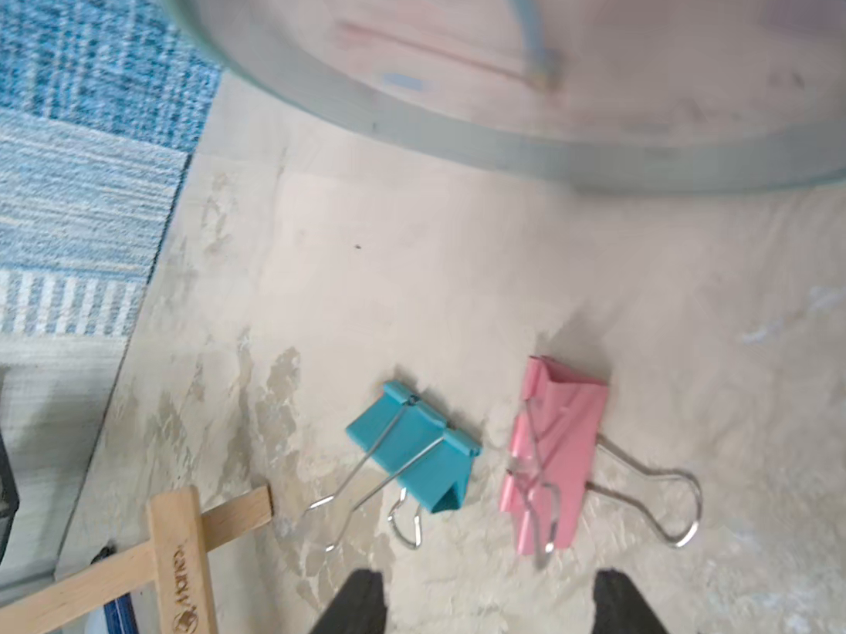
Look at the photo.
Which object is closer to the gripper's fingertips, the blue binder clip at (400, 431) or the pink clip at (565, 399)?
=> the pink clip
With respect to the blue binder clip at (400, 431), is the light wooden easel at (168, 562) on the right or the left as seen in the photo?
=> left
To get to the light wooden easel at (168, 562), does the blue binder clip at (400, 431) need to travel up or down in the frame?
=> down
